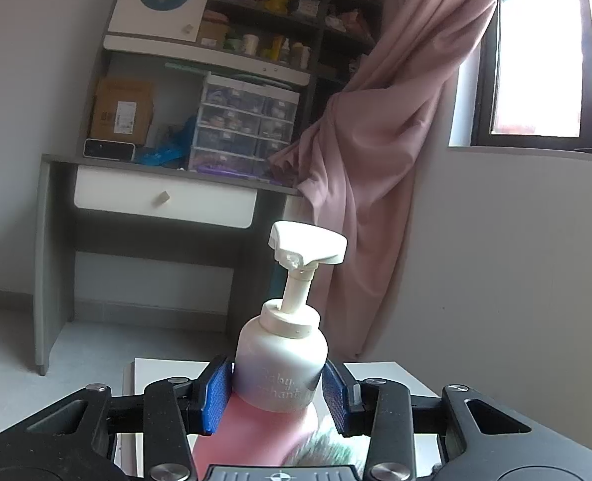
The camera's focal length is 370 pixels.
Work out how far the surface at 112,334 is from the camera's viewpoint. (Unit: centimeters)

Approx. 150.1cm.

Estimate depth: the bottle at 282,353. (Unit: centimeters)

Approx. 11.2cm.

Give the depth of the surface at 38,293 relative to the camera. (Unit: centimeters)

Approx. 100.8cm.

depth of the surface at 518,151
(Unit: centimeters)

Approx. 85.5cm.

